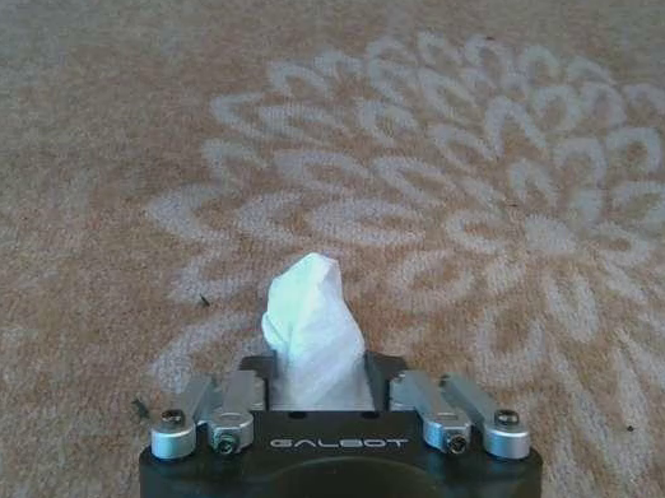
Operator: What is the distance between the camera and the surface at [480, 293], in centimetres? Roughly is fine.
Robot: 27 cm
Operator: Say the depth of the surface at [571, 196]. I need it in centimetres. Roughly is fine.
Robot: 33 cm
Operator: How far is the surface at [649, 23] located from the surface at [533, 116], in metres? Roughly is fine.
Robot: 0.22 m
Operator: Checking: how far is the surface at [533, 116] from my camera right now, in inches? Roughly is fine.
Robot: 15 in
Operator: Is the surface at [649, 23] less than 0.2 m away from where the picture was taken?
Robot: no
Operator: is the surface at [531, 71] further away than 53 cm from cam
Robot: no
